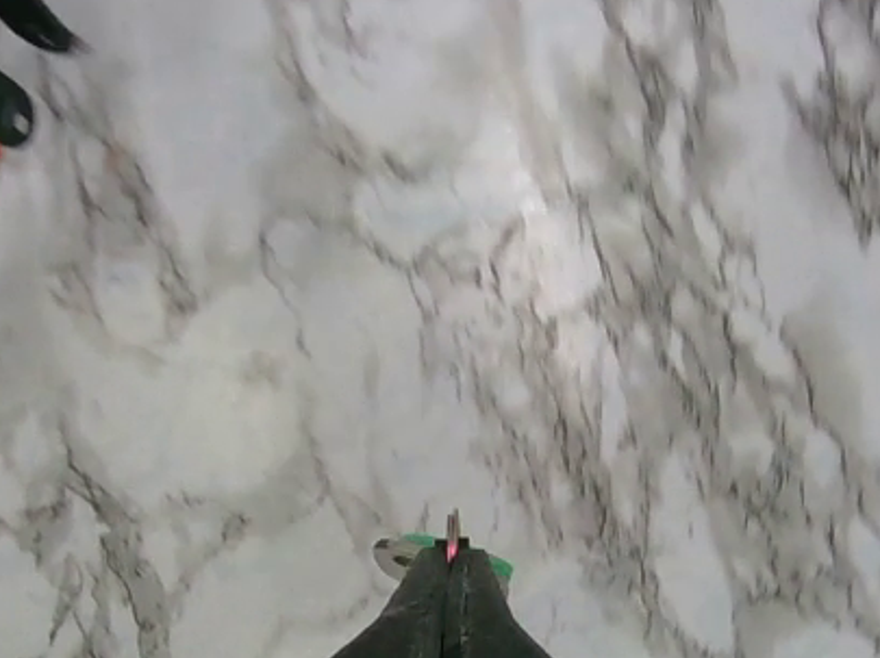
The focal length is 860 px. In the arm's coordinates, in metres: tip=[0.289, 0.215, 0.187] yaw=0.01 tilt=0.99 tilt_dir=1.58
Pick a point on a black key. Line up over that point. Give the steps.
Black key: pixel (18, 14)
Going straight down, the gripper lands at: (477, 567)
Error right in the picture ≈ -0.181 m
Error up in the picture ≈ 0.221 m
Picture right, in the arm's axes = (cos(yaw), sin(yaw)) = (cos(0.01), sin(0.01)) = (1.000, 0.010)
Picture up, in the arm's axes = (-sin(yaw), cos(yaw)) = (-0.010, 1.000)
Move = error right * picture right + error up * picture up = -0.181 * (1.000, 0.010) + 0.221 * (-0.010, 1.000) = (-0.183, 0.219) m
Goal = tip + move = (0.289, 0.215) + (-0.183, 0.219) = (0.106, 0.434) m
Length of the move = sqrt((-0.183)^2 + 0.219^2) = 0.285 m
Lined up before moving (within 0.02 m)? 0.285 >= 0.02, so no
